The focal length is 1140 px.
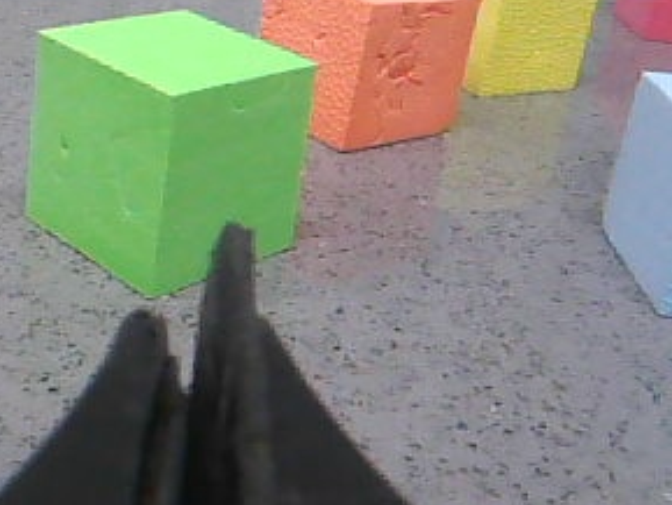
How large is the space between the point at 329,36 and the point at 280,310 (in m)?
0.14

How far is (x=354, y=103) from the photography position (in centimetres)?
43.2

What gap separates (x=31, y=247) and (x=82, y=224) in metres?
0.02

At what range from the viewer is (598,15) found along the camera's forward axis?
0.70 metres

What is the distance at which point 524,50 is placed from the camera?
0.53 meters

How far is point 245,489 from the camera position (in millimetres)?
89

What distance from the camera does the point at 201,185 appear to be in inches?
12.38

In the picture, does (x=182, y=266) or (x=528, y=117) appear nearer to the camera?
(x=182, y=266)

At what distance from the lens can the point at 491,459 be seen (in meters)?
0.28

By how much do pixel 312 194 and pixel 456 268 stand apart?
0.202 feet

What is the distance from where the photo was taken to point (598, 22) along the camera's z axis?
0.69 metres

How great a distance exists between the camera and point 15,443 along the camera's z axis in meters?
0.25

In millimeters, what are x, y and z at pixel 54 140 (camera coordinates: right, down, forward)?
(-83, -32, 328)

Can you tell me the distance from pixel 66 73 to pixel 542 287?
162mm

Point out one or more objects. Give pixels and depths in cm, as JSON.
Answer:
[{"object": "green cube", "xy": [166, 145], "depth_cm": 29.9}]

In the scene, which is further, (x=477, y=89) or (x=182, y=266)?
(x=477, y=89)

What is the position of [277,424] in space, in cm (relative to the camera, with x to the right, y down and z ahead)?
(-0.5, 1.4, 9.7)

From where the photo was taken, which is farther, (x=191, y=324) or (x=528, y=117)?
(x=528, y=117)
